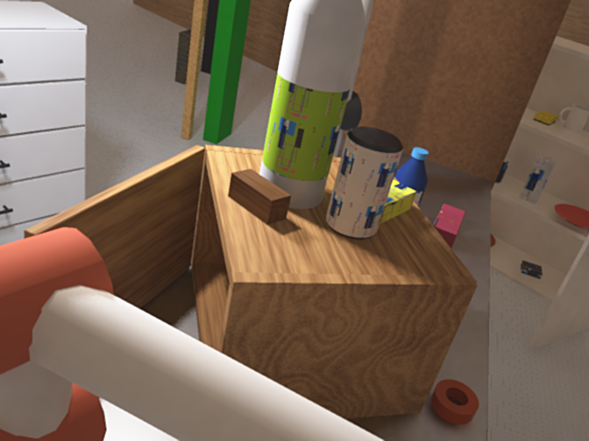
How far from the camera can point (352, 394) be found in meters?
0.675

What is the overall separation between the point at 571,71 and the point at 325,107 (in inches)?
78.50

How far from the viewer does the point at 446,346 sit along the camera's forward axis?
66.7cm

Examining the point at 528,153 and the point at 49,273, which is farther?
the point at 528,153

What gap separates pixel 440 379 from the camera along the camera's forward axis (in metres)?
0.791

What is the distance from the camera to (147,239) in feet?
2.450

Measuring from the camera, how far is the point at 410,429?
70.1 centimetres

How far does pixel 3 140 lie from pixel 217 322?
1.144 meters

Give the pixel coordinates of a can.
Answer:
(363,182)

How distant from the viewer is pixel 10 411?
1.409 ft

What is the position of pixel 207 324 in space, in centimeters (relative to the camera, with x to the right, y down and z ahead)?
(-12.2, 14.6, 77.7)

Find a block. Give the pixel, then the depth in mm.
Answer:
(259, 196), 645 mm

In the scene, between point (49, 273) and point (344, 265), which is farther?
point (344, 265)

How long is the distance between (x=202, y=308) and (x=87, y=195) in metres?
1.645

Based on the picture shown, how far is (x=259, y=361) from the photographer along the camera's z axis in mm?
608

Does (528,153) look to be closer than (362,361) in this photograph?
No

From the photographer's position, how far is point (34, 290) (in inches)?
15.00

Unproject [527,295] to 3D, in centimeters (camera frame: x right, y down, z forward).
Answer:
(98.0, 31.6, 225.8)

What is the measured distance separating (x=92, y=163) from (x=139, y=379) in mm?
2315
